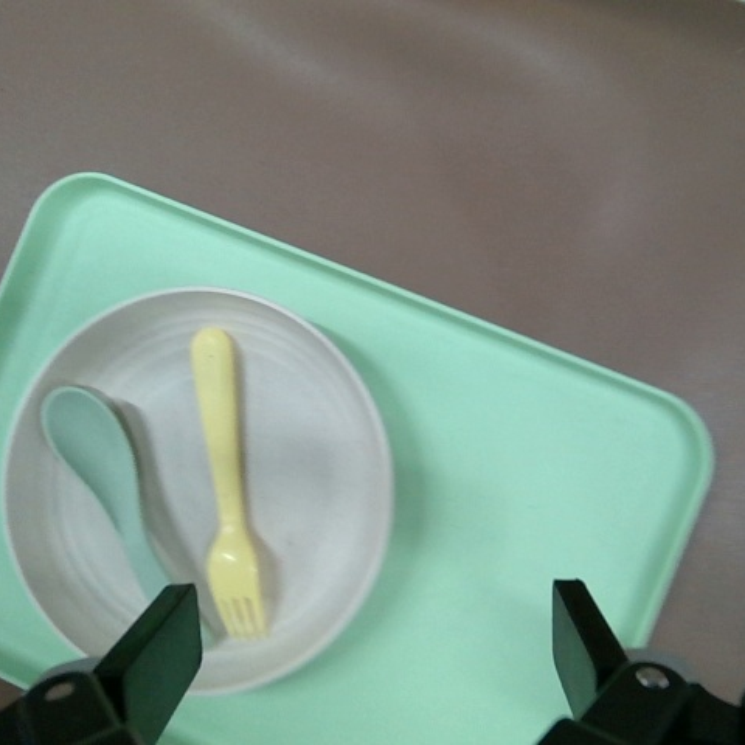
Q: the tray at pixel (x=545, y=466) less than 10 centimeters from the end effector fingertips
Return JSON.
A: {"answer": false}
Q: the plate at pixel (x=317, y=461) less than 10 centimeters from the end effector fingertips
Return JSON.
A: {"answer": false}
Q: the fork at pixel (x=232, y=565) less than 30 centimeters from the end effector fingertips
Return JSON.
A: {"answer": true}
